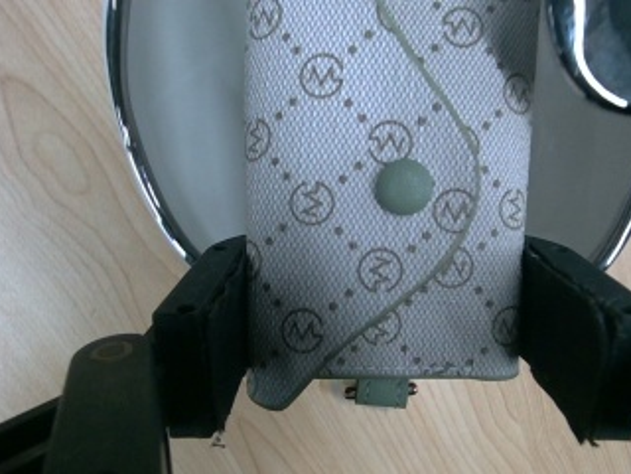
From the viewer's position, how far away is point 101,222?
17.2 cm

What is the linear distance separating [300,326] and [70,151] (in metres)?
0.129

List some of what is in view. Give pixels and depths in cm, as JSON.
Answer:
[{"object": "grey monogram key pouch", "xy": [387, 186], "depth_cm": 7.7}]

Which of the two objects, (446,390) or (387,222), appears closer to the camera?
(387,222)

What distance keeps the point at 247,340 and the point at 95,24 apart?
13.5cm

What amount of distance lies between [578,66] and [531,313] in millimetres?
46

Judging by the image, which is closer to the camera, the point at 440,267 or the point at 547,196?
the point at 440,267

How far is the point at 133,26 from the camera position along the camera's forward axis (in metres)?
0.090

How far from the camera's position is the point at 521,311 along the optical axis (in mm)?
83

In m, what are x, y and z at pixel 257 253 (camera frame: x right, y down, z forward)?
(-0.011, 0.003, 0.083)

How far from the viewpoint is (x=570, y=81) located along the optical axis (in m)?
0.074

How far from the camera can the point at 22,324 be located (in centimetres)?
17.5

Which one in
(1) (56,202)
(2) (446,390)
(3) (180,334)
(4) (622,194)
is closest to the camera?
(3) (180,334)

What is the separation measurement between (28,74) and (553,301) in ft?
0.584

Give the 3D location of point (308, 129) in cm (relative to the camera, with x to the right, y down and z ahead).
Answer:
(-0.1, -1.9, 7.7)

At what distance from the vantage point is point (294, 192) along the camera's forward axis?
7.9cm

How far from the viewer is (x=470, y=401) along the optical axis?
23.5cm

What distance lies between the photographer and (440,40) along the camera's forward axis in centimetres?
7.4
